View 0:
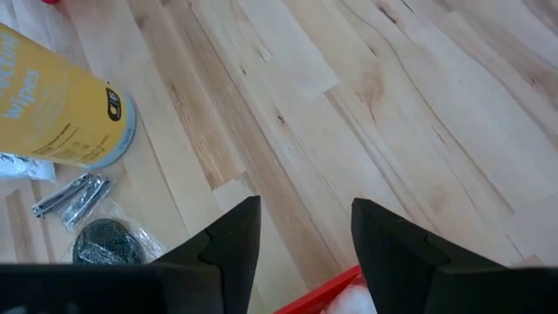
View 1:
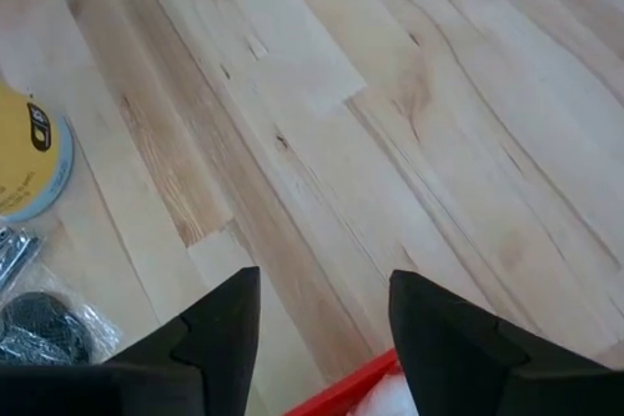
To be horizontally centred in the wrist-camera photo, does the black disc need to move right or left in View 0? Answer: right
